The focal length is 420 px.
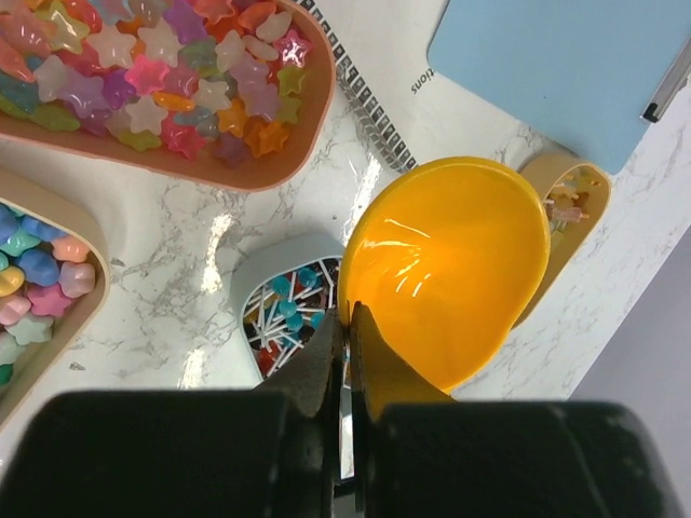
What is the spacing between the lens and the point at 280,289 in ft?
1.039

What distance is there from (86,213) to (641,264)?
2.271 ft

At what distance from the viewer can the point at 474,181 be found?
0.139 metres

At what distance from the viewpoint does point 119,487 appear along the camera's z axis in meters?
0.030

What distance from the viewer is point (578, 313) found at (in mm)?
607

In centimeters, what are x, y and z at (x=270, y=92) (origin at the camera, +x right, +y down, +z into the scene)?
(-4.8, -9.8, 24.7)

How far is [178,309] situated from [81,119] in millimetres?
149

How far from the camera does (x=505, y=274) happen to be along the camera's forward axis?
0.534 ft

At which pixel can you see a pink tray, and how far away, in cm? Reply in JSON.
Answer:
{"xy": [216, 178], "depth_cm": 23.9}

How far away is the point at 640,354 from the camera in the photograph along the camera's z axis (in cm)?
72.1

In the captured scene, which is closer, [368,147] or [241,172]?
[241,172]

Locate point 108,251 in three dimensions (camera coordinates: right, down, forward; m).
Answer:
(-0.148, -0.005, 0.257)

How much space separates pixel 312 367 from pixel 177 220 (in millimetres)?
225

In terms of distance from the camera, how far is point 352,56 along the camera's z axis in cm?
26.0

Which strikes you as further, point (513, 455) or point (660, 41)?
point (660, 41)

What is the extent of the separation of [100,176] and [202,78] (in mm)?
85

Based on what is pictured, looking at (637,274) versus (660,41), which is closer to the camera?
(660,41)

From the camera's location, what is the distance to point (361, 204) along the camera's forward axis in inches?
13.37
